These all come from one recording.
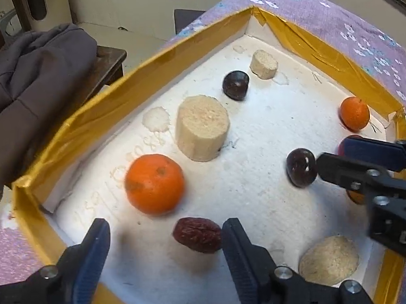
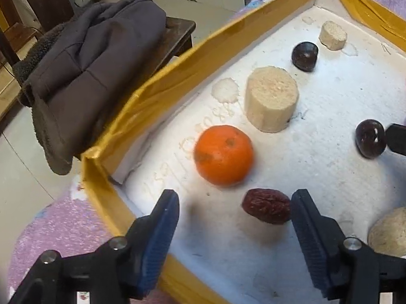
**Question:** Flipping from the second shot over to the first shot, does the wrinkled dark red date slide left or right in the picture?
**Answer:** left

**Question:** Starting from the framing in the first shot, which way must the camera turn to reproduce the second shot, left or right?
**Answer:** left

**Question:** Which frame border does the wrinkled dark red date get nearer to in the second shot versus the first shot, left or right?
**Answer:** right

